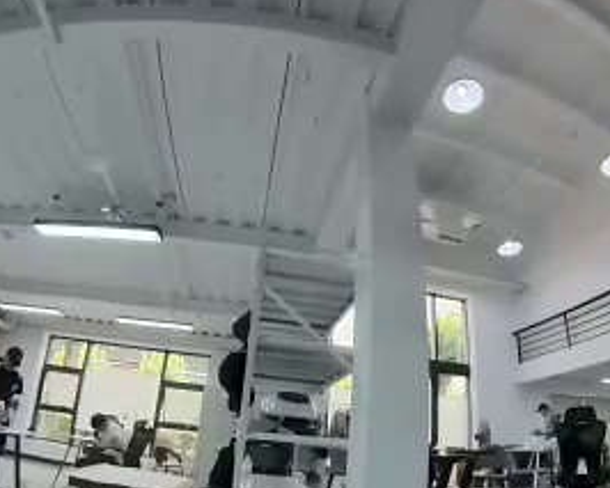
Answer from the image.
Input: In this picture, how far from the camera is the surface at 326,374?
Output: 212.7cm
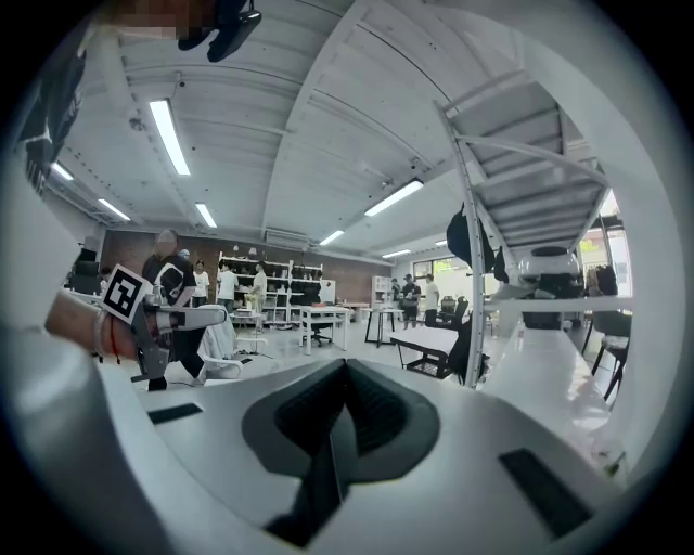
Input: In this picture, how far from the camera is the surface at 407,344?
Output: 134.5cm
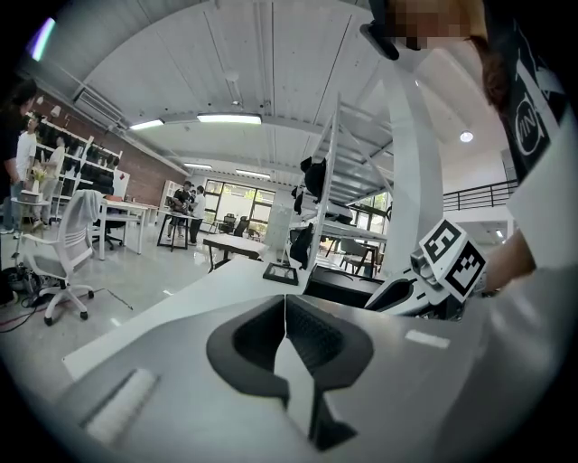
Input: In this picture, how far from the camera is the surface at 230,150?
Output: 370.4cm
